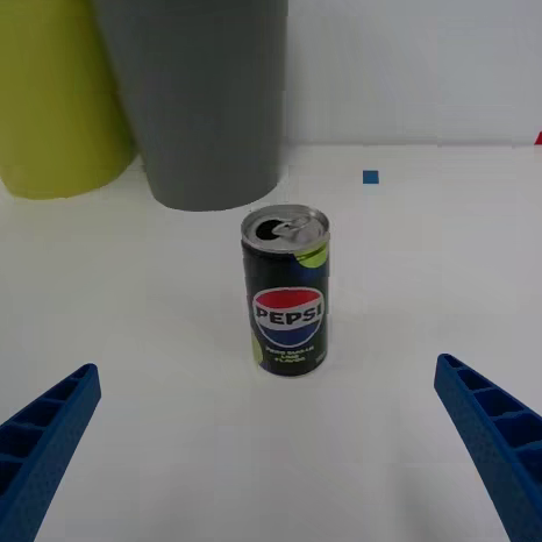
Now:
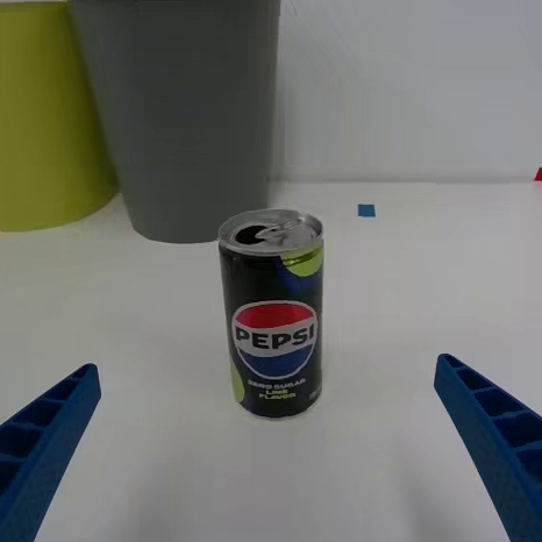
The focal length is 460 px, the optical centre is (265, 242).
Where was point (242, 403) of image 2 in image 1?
[260, 364]
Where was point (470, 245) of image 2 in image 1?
[466, 214]
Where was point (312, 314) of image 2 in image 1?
[319, 296]
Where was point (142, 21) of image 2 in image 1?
[159, 9]
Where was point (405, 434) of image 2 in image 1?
[395, 390]
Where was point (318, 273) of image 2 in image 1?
[325, 263]
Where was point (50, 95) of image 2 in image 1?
[71, 72]
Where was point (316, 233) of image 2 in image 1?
[324, 228]
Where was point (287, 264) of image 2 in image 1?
[300, 259]
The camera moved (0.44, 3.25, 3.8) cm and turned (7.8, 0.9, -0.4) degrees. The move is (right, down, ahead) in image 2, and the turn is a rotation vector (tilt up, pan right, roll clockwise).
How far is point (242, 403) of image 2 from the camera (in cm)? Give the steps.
Same point in image 1: (260, 364)
Lens distortion: small
Corrected for the turn = (260, 364) rotated by (-7.8, -0.9, 0.4) degrees = (251, 434)
Shift in y = 434 - 403 = 31 px
Pixels from centre = 434 - 242 = 192 px
Depth = (focal length * move down - pixels from centre * move ahead) / shift = (460 * 3.25 - 192 * 3.8) / 31 = (1495 - 729.6) / 31 = 765.4 / 31 = 24.7 cm
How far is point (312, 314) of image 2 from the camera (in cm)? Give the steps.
Same point in image 1: (319, 296)
Lens distortion: small
Corrected for the turn = (319, 296) rotated by (-7.8, -0.9, 0.4) degrees = (312, 361)
Shift in y = 361 - 314 = 47 px
Pixels from centre = 361 - 242 = 119 px
Depth = (focal length * move down - pixels from centre * move ahead) / shift = (460 * 3.25 - 119 * 3.8) / 47 = (1495 - 452.2) / 47 = 1042.8 / 47 = 22.2 cm
